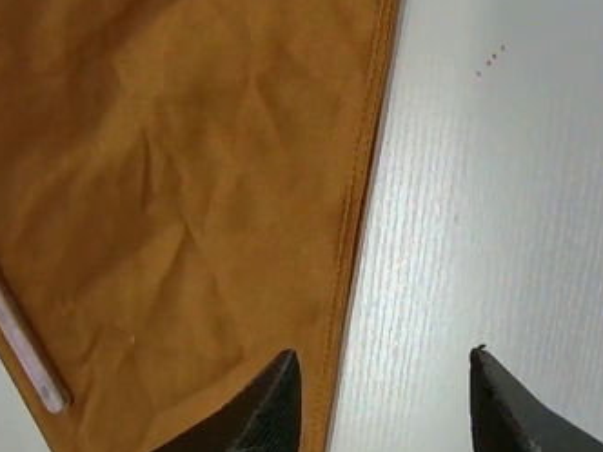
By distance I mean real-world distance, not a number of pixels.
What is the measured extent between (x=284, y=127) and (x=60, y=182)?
5.20 inches

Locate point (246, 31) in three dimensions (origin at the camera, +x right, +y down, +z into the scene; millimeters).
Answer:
(-21, -78, 296)

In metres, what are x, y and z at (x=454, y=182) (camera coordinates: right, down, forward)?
(0.058, -0.016, 0.263)

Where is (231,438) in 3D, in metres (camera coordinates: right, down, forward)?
(-0.009, 0.029, 0.096)

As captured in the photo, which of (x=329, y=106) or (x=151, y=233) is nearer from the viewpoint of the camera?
(x=329, y=106)

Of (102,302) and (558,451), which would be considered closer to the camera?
(558,451)

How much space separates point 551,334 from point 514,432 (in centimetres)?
17.4

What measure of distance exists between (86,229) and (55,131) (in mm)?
49

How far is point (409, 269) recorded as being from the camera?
0.913 ft

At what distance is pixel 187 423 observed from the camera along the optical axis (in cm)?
35.2

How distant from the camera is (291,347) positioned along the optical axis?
312 mm

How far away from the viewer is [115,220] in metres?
0.35

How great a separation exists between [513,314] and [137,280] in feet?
0.60

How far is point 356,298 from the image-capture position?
29.2cm

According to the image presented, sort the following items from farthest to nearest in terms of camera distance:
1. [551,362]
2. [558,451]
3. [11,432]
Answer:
[11,432] → [551,362] → [558,451]

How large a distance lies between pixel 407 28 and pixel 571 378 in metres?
0.14

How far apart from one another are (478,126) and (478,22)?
3.6 centimetres

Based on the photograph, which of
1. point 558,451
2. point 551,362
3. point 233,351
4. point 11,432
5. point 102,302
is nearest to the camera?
point 558,451

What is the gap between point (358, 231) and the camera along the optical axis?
28.7cm

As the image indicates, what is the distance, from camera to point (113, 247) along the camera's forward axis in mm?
355

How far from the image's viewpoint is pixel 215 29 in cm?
30.3

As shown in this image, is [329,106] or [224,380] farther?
[224,380]

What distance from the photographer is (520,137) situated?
0.812 feet
